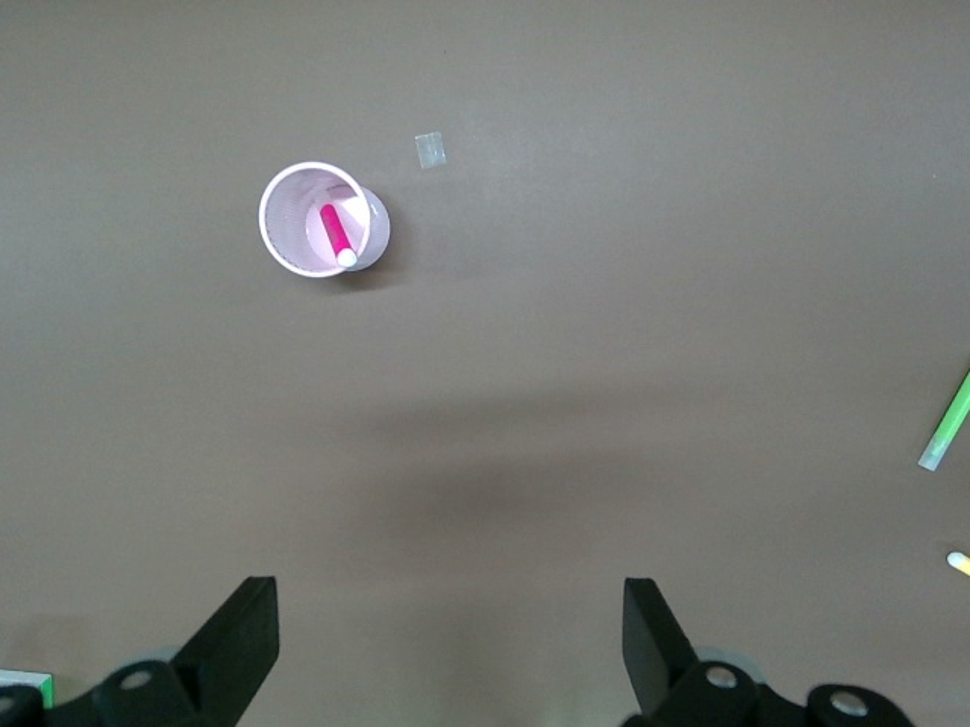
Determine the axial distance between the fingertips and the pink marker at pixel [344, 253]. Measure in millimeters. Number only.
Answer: 305
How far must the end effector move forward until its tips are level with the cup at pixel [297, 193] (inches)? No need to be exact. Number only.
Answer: 14
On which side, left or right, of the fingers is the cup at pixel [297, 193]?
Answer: left
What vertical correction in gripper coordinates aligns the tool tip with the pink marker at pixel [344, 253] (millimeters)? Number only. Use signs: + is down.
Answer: -127
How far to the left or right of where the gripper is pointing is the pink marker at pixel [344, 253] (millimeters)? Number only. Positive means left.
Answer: 103
